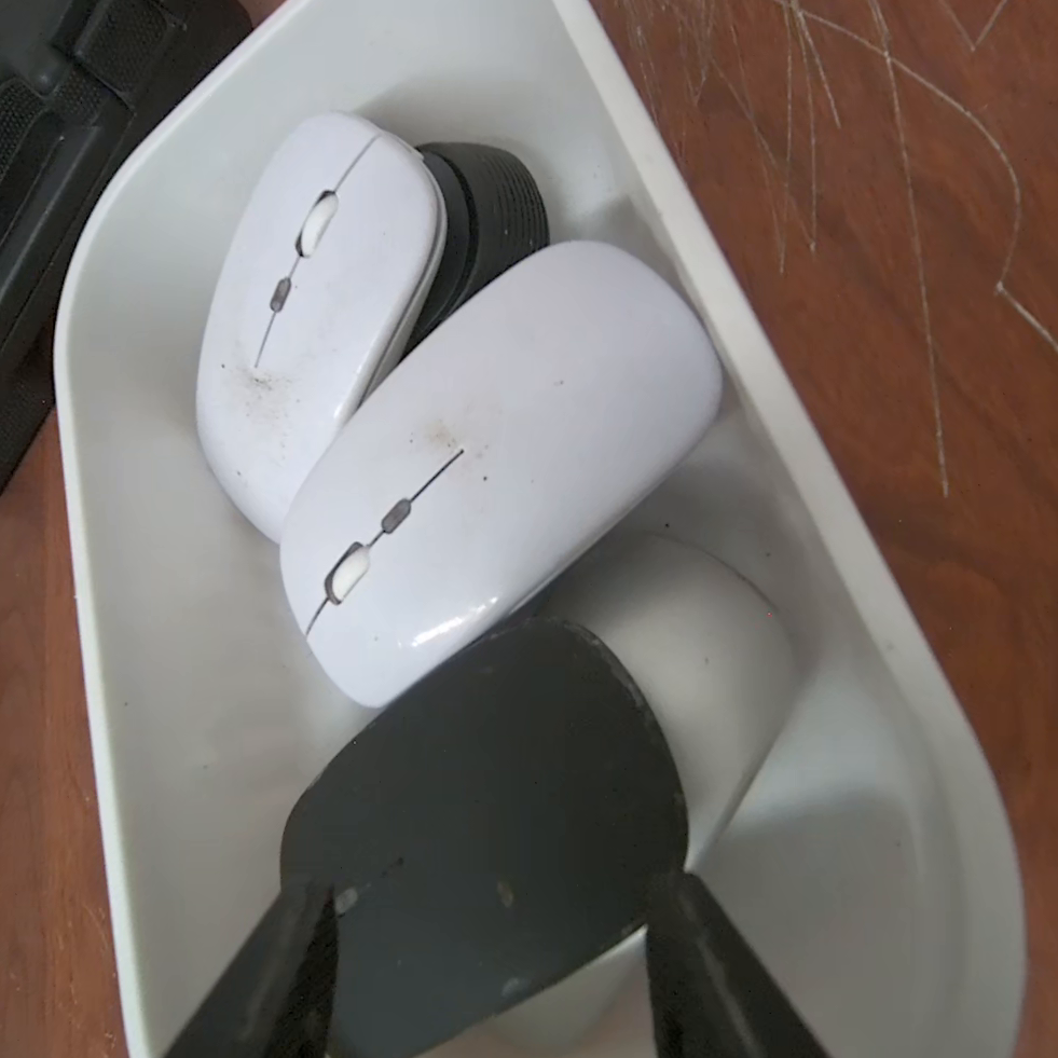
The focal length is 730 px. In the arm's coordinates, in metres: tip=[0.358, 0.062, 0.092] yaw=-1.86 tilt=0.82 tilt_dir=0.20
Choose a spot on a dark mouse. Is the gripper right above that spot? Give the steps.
Dark mouse: pixel (480, 804)
Spot straight below the gripper: (579, 874)
Gap right in the image ≈ -0.018 m
Gap up in the image ≈ 0.009 m
Image right, in the arm's axes = (cos(yaw), sin(yaw)) = (cos(-1.86), sin(-1.86)) = (-0.285, -0.958)
Image up, in the arm's axes = (-sin(yaw), cos(yaw)) = (0.958, -0.285)
Move = gap right × image right + gap up × image up = -0.018 × (-0.285, -0.958) + 0.009 × (0.958, -0.285) = (0.014, 0.015) m
Target = tip + move = (0.358, 0.062) + (0.014, 0.015) = (0.372, 0.077) m
Distance to move = √(0.014² + 0.015²) = 0.021 m
Lined up (within 0.02 m)? 0.021 ≥ 0.02, so no
